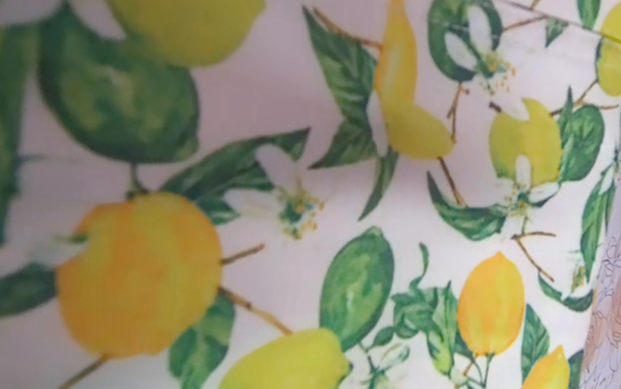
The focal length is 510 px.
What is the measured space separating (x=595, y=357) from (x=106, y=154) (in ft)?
0.71

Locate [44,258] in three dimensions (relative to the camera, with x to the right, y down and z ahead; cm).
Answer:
(-3.5, 0.8, 8.6)

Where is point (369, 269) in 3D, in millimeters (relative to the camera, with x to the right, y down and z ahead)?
(13, 15, 113)

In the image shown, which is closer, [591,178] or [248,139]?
[248,139]

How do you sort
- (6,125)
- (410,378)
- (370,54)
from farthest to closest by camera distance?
(410,378) → (370,54) → (6,125)

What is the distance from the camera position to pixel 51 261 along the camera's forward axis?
0.09 metres

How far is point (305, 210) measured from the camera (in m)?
0.10

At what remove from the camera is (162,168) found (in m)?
0.09

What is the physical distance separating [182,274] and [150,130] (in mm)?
23

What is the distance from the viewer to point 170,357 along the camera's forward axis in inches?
3.79

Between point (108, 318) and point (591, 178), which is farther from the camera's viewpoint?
point (591, 178)

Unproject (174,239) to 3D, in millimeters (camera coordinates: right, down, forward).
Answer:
(-20, 7, 92)

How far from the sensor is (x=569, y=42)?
0.413 feet

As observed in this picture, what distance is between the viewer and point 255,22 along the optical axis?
9.1 cm

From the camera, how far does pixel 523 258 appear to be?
0.454ft

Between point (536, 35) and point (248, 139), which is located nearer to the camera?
point (248, 139)

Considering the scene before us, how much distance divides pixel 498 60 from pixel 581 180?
51 mm

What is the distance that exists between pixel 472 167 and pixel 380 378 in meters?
0.05

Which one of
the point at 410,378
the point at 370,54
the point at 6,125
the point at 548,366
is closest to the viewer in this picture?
the point at 6,125

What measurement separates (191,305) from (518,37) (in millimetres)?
93

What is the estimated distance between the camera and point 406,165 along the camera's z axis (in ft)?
0.37

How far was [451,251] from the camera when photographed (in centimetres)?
12.6

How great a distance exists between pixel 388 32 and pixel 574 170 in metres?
0.08
